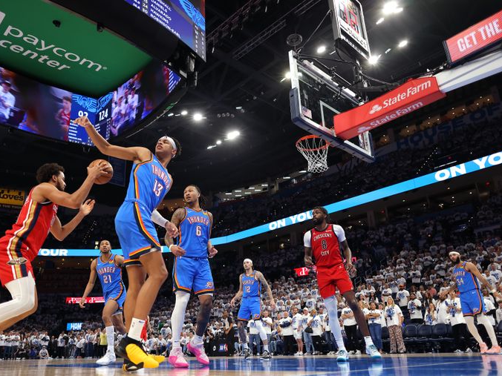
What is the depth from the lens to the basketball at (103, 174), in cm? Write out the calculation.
Opposite edges: (100, 159), (100, 184)
Actual size parallel to the image plane: about 23.0 cm
Apparent size = 184 - 159 = 25 px
Focal length: about 400 px
Distance = focal length * actual size / apparent size = 400 * 23.0 / 25 = 368.0 cm
